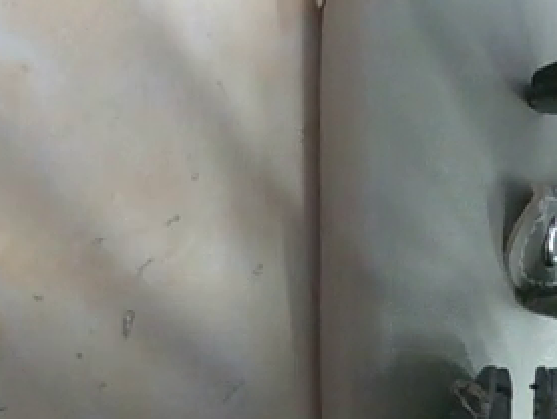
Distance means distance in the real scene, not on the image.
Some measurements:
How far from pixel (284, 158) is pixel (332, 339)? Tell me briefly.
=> roughly 1.1 in
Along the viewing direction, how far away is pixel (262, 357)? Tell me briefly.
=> Depth: 5.1 in.
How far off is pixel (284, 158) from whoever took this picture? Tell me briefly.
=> Roughly 5.3 in from the viewpoint.
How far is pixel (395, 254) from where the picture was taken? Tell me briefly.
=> About 5.3 in from the camera.
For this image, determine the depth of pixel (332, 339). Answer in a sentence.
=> I'd estimate 5.3 in.
